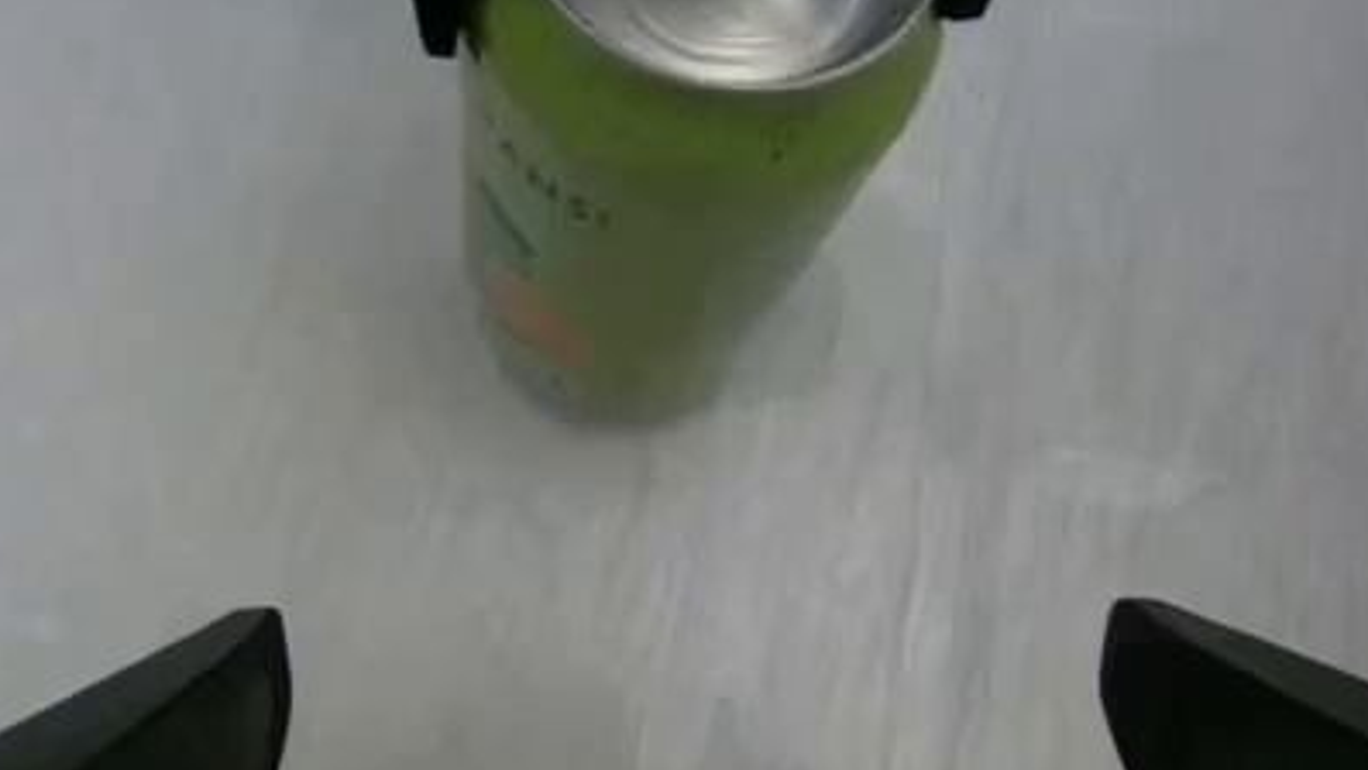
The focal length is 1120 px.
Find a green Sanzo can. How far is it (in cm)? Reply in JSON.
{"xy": [699, 25], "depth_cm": 13.1}
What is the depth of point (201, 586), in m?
0.237
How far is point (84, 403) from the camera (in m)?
0.245
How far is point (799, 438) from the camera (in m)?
0.249
